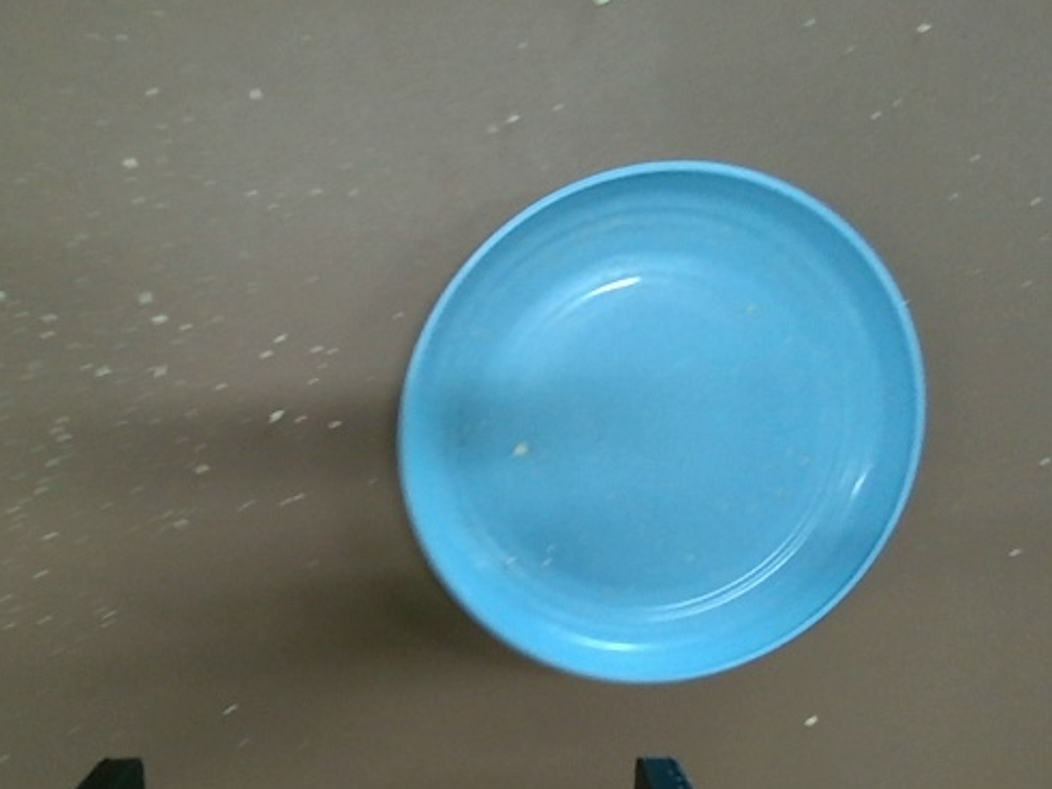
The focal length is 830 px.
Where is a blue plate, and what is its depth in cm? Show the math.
Location: (663, 398)
Opposite edges: (471, 612), (852, 231)
Size in pixels = √((852 − 471)² + (612 − 231)²) = 539 px
Real size ≈ 19.6 cm
Depth = focal length × real size / size in pixels = 830 × 19.6 / 539 = 30.2 cm
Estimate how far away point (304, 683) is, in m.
0.35
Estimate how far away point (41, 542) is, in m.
0.33
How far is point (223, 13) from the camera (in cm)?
28.9
